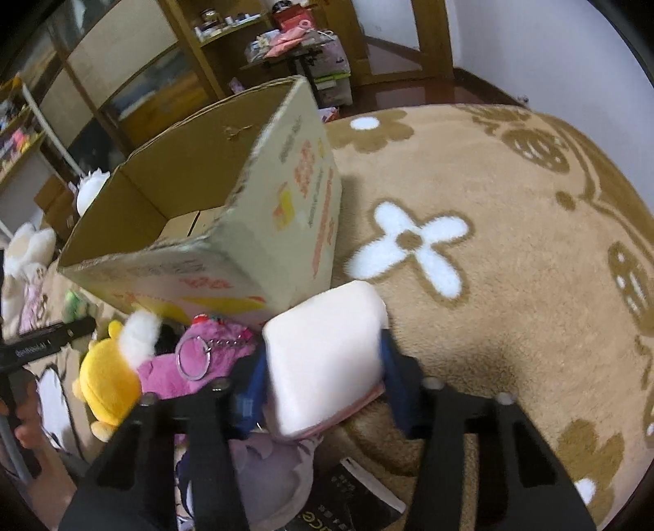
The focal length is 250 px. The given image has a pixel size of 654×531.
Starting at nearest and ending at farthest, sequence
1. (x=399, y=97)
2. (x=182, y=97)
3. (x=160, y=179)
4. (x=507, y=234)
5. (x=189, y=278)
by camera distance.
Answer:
(x=189, y=278)
(x=507, y=234)
(x=160, y=179)
(x=182, y=97)
(x=399, y=97)

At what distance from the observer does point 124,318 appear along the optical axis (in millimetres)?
226

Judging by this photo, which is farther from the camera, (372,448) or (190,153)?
(190,153)

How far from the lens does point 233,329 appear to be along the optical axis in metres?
0.127

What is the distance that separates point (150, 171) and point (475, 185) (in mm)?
318

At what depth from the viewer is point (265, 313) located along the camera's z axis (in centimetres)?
11.5

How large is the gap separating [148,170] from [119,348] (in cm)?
18.5

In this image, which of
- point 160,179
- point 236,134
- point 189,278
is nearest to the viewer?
point 189,278

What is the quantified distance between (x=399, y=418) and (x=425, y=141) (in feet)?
0.813

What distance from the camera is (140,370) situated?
121 millimetres

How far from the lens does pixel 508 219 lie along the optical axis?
0.147 meters

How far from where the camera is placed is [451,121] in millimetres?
230

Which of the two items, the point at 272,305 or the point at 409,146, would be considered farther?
the point at 409,146

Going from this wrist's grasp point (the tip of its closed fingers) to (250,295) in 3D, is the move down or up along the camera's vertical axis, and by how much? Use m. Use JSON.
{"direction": "up", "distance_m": 0.027}

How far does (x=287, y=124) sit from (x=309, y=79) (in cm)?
112.6

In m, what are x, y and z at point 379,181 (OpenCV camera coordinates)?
(0.047, -0.078, 0.207)

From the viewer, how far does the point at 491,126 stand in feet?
0.697

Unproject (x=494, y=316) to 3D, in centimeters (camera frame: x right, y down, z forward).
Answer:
(9.8, 2.6, 12.2)

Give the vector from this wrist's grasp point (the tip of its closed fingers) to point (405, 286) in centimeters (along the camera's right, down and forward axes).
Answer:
(4.8, -2.7, 2.2)

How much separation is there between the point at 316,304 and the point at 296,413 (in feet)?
0.154

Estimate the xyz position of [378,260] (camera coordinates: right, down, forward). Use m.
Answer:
(0.035, -0.007, 0.168)

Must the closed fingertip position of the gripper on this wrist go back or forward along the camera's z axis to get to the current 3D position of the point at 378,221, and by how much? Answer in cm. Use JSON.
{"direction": "forward", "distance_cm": 5.6}

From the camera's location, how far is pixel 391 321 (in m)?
0.143

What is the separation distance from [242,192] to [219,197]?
192 millimetres

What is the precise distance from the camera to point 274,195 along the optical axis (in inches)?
3.83

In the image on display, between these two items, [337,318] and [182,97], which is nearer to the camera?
[337,318]

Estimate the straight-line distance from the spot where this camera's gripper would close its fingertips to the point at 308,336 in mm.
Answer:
33
